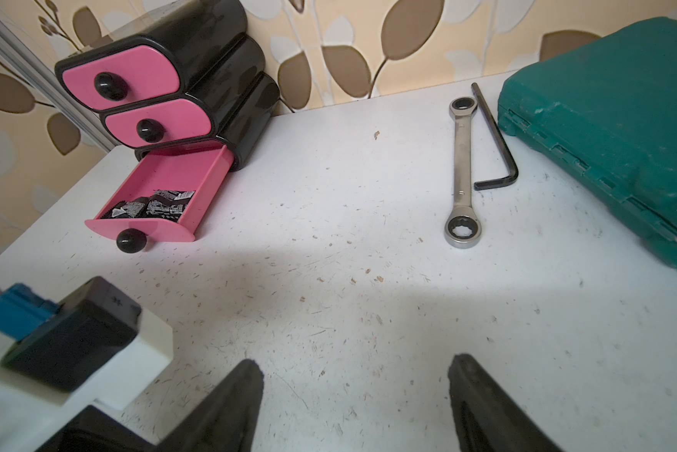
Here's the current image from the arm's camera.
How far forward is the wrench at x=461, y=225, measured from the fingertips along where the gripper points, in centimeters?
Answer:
17.2 centimeters
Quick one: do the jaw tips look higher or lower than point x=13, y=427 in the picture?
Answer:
higher
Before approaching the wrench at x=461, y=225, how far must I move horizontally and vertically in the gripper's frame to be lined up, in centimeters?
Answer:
11.0 centimeters right, 2.7 centimeters down
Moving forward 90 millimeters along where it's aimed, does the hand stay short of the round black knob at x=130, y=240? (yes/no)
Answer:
yes
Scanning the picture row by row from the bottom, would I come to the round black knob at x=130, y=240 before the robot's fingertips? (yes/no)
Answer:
no
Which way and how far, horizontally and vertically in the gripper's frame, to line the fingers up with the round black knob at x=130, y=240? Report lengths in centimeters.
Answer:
28.9 centimeters left, 7.6 centimeters down
